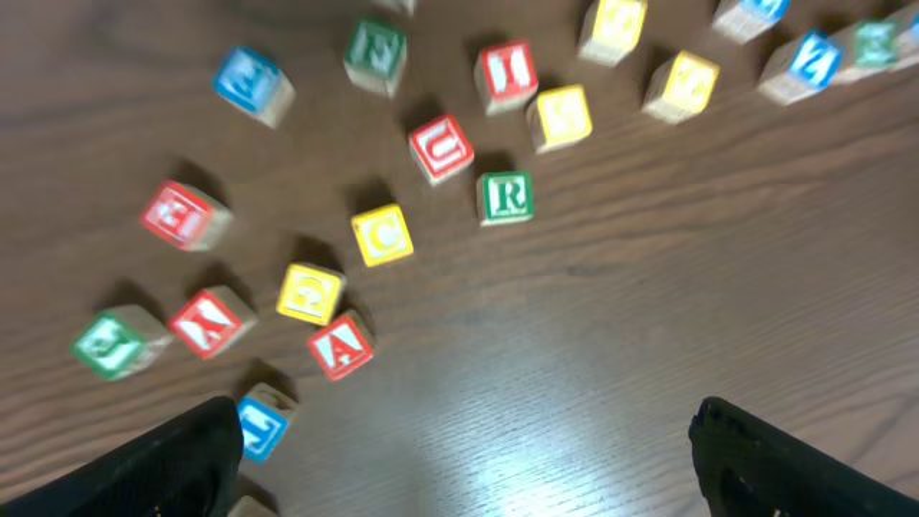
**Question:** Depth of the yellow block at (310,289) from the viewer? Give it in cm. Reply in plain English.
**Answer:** Relative to the camera, the yellow block at (310,289) sits at a depth of 27.4 centimetres.

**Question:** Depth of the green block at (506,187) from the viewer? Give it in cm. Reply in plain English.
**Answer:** Relative to the camera, the green block at (506,187) sits at a depth of 28.6 centimetres.

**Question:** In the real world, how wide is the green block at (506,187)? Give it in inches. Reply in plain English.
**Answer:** A grasp on the green block at (506,187) requires a jaw opening of about 1.3 inches.

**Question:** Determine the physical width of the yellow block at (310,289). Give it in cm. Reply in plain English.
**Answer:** The yellow block at (310,289) has a width of 3.2 centimetres.

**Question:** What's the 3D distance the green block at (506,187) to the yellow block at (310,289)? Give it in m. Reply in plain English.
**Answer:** The distance from the green block at (506,187) to the yellow block at (310,289) is 0.132 metres.

